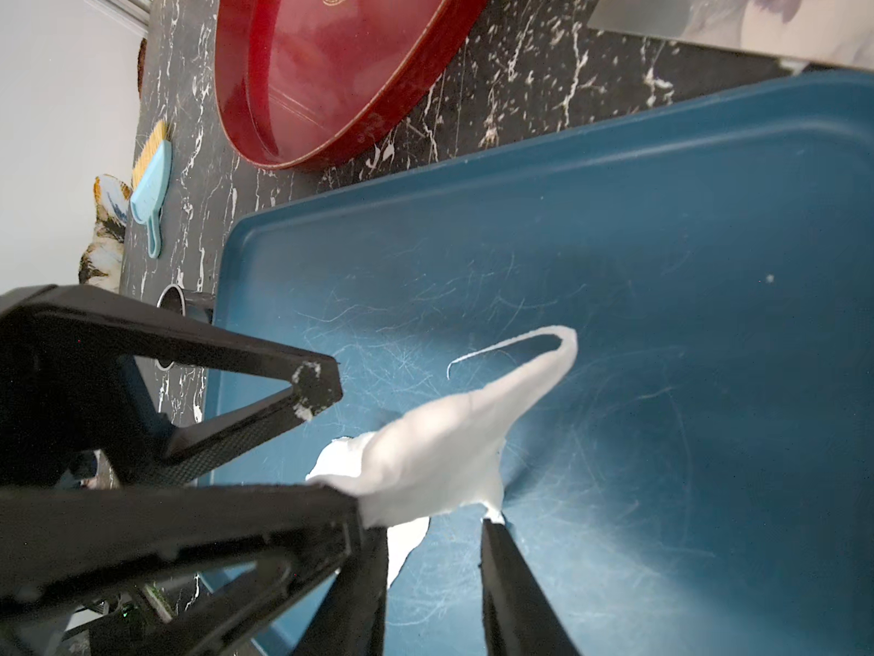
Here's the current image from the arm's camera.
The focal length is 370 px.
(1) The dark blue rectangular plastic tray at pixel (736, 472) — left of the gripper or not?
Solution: nope
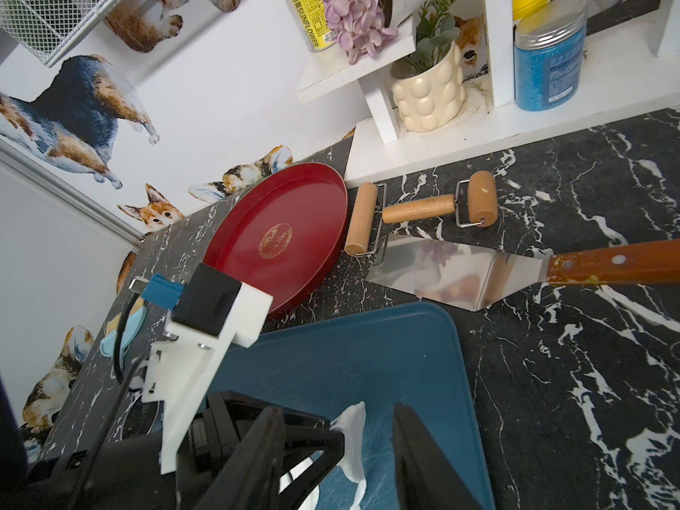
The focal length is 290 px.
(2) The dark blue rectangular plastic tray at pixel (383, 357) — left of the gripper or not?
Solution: nope
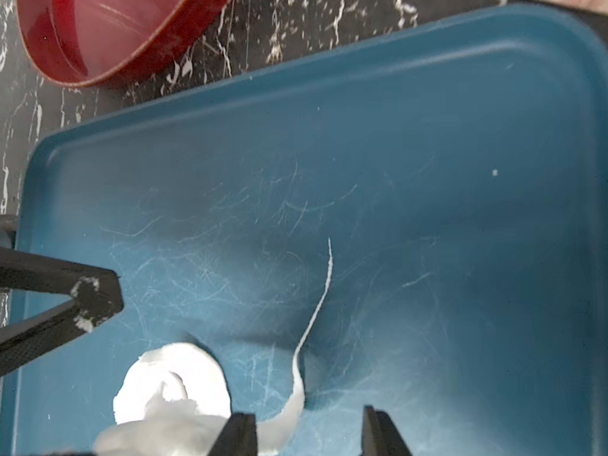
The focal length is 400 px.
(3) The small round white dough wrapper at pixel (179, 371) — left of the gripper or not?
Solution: yep
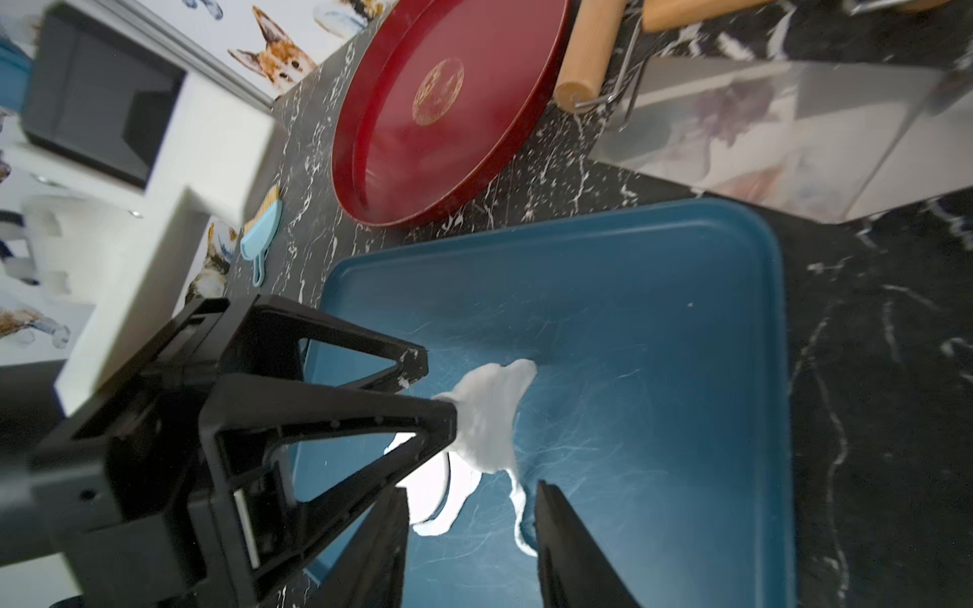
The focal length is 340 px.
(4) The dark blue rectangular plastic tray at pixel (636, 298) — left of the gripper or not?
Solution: nope
